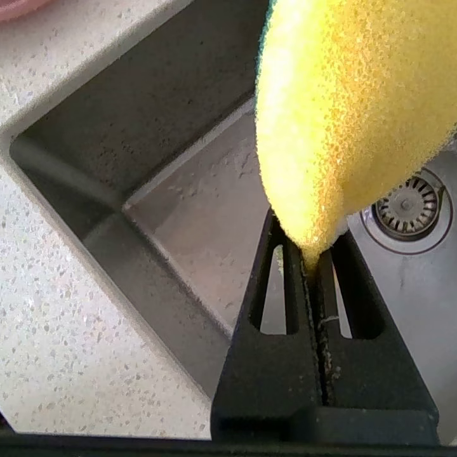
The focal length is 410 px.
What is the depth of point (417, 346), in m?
0.491
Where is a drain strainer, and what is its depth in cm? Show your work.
Position in the image: (405, 210)
Edge pixels: (384, 230), (436, 191)
Apparent span = sqrt((436 - 384)^2 + (230 - 191)^2) = 65 px
Real span ≈ 8.8 cm
Depth = focal length * real span / apparent span = 410 * 8.8 / 65 = 55.5 cm
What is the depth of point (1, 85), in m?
0.312
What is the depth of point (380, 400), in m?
0.071
